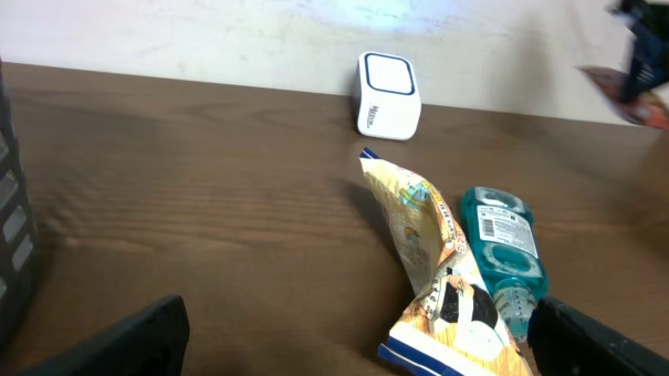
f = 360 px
**Question:** In the wrist image, what vertical offset does the yellow snack bag at (450, 343) have from the end effector's pointing axis? In centimetres, please.
**Answer:** 9.3 centimetres down.

**Question:** What is the Euclidean distance from the gripper fingertips to the teal bottle at (498, 217)? In centimetres, please.
**Answer:** Around 30.3 centimetres.

**Question:** Is the yellow snack bag at (450, 343) right of the gripper or left of it?
**Answer:** Right.

**Question:** Is the small white box-shaped scanner at (387, 96) less than 83 centimetres from where the fingers end?
**Answer:** Yes.

**Question:** How much approach distance remains between the fingertips and the yellow snack bag at (450, 343)? In centimetres, please.
**Answer:** Around 7.1 centimetres.

